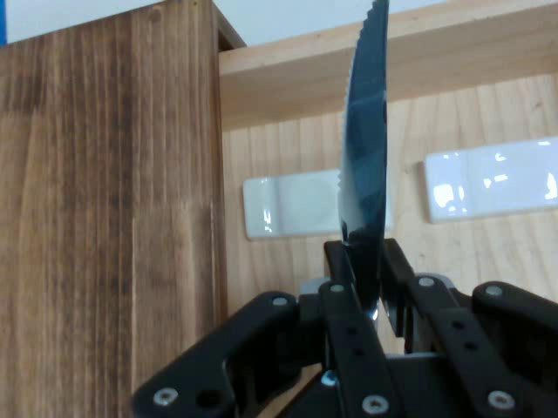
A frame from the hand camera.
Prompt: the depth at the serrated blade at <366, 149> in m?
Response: 0.163

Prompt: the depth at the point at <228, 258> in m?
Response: 0.384

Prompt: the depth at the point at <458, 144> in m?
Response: 0.354

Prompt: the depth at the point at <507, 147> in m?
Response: 0.326

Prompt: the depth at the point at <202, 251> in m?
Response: 0.276

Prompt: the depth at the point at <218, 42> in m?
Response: 0.325

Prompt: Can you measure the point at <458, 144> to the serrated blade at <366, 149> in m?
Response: 0.214

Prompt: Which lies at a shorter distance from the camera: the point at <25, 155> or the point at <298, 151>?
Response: point at <25, 155>

